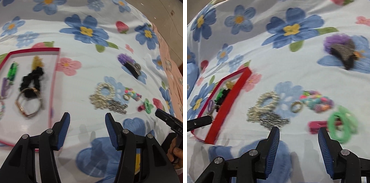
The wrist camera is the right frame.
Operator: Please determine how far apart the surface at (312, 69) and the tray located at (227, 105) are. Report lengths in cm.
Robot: 25.7 cm
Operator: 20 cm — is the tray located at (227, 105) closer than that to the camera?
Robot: no
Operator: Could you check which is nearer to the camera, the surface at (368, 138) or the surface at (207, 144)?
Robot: the surface at (368, 138)
